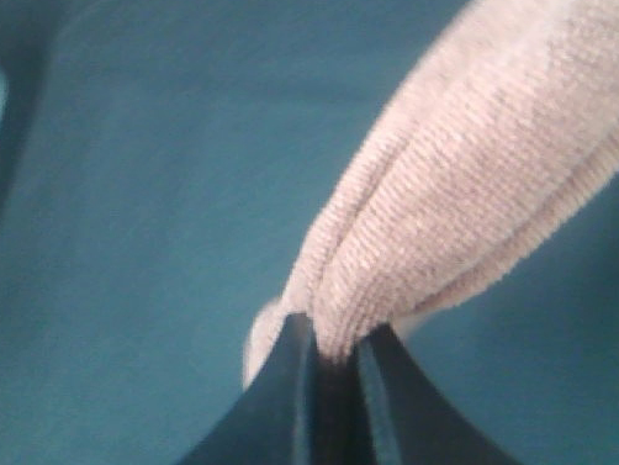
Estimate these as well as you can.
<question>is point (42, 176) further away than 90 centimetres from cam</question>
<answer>no</answer>
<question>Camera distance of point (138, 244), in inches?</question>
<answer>20.8 inches</answer>
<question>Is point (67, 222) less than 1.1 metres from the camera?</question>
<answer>yes</answer>
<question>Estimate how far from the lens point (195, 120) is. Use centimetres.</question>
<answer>53.5 centimetres</answer>
